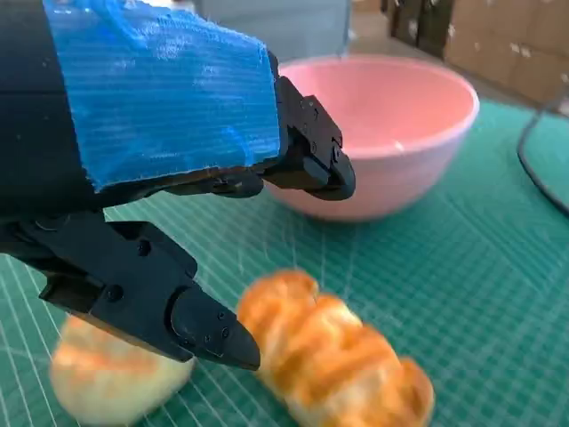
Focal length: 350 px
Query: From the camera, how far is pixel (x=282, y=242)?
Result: 289 mm
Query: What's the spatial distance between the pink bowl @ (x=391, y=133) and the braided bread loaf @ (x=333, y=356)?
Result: 266 mm
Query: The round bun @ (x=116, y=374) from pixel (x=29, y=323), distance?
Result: 123 mm
